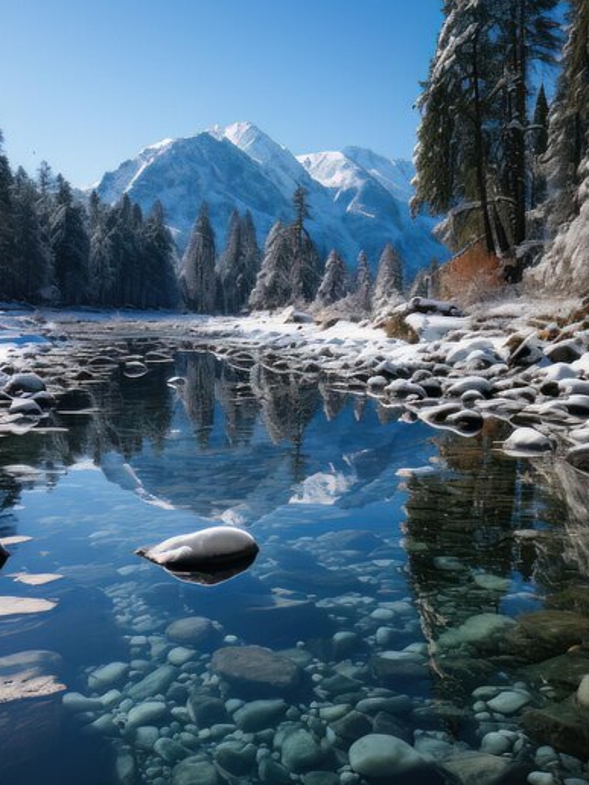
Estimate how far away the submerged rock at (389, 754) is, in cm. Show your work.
Opposite edges: (348, 763), (430, 759)
Real span ≈ 32.8 cm
Apparent span = √((430 − 348)² + (763 − 759)²) = 82 px
Focal length ≈ 610 px
Depth = focal length × real span ÷ apparent span = 610 × 32.8 ÷ 82 = 244.0 cm
